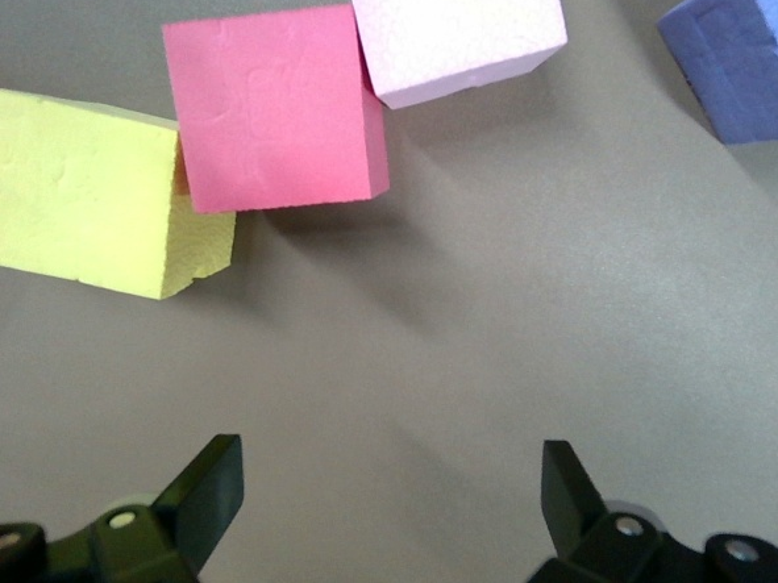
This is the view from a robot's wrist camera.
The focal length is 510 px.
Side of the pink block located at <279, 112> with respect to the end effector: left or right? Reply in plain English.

The side of the gripper that the pink block located at <279, 112> is on is the left.

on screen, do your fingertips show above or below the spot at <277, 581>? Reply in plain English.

In the image, the fingertips are above the spot at <277, 581>.

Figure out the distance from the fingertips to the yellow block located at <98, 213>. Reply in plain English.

Measured at the fingertips, my distance to the yellow block located at <98, 213> is 129 mm.

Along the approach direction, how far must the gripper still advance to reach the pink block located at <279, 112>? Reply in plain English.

Moving straight along its axis, the tool tip reaches the level of the pink block located at <279, 112> after 6 mm.

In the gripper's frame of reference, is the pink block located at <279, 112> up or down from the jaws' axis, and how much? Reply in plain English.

The up/down offset of the pink block located at <279, 112> from the tool axis, in the gripper's own frame, is 113 mm up.

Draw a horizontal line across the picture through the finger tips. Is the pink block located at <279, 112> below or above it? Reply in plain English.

In the picture, the pink block located at <279, 112> is above the finger tips.

